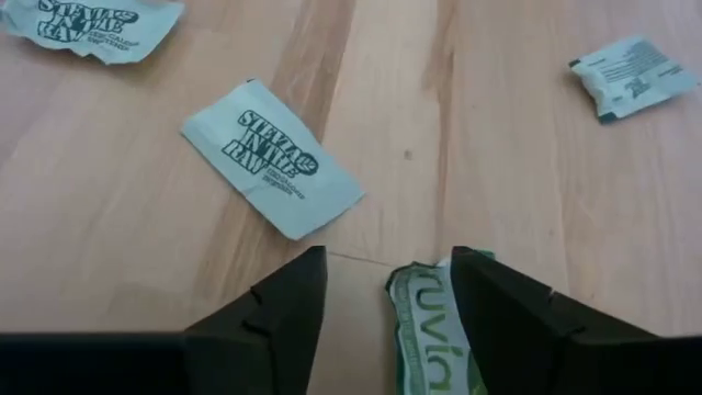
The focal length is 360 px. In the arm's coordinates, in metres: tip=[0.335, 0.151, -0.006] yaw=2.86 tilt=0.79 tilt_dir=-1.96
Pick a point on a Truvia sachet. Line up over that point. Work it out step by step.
Truvia sachet: at (427, 330)
Spot straight below the gripper: (383, 266)
Offset right in the picture ≈ 0.013 m
Offset up in the picture ≈ -0.020 m
Picture right, in the arm's axes = (cos(yaw), sin(yaw)) = (cos(2.86), sin(2.86)) = (-0.961, 0.278)
Picture up, in the arm's axes = (-sin(yaw), cos(yaw)) = (-0.278, -0.961)
Move = offset right × picture right + offset up × picture up = 0.013 × (-0.961, 0.278) + (-0.020) × (-0.278, -0.961) = (-0.007, 0.023) m
New position = tip + move = (0.335, 0.151) + (-0.007, 0.023) = (0.328, 0.174) m
Distance to move = √((-0.007)² + 0.023²) = 0.024 m
Lined up before the move (within 0.02 m)? 0.024 ≥ 0.02, so no
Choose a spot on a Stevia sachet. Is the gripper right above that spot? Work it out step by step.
Stevia sachet: at (271, 172)
Spot straight below the gripper: (383, 266)
Offset right in the picture ≈ -0.039 m
Offset up in the picture ≈ 0.029 m
Picture right, in the arm's axes = (cos(yaw), sin(yaw)) = (cos(2.86), sin(2.86)) = (-0.961, 0.278)
Picture up, in the arm's axes = (-sin(yaw), cos(yaw)) = (-0.278, -0.961)
Move = offset right × picture right + offset up × picture up = -0.039 × (-0.961, 0.278) + 0.029 × (-0.278, -0.961) = (0.029, -0.039) m
New position = tip + move = (0.335, 0.151) + (0.029, -0.039) = (0.364, 0.112) m
Distance to move = √(0.029² + (-0.039)²) = 0.049 m
Lined up (within 0.02 m)? 0.049 ≥ 0.02, so no
